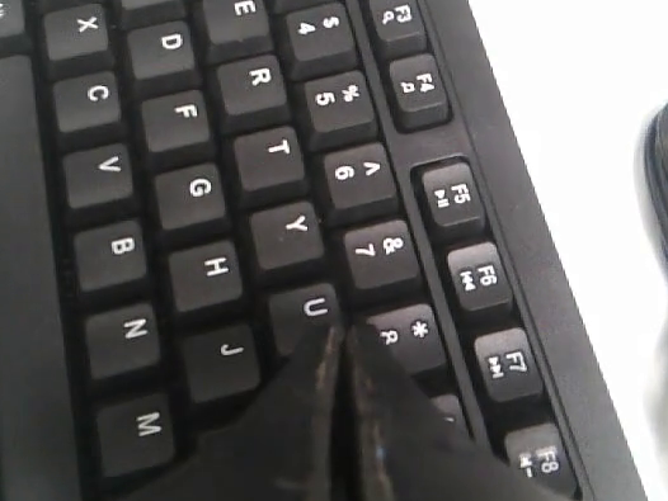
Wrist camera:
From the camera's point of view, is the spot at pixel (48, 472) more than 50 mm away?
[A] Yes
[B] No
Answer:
A
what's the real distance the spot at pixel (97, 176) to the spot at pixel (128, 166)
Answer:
0.7 cm.
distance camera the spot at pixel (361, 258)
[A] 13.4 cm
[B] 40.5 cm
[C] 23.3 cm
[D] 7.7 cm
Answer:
A
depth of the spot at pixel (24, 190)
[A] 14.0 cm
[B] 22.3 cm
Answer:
A
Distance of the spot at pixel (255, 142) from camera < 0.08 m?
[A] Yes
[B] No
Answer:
B
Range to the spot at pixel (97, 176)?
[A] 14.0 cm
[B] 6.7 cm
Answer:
A
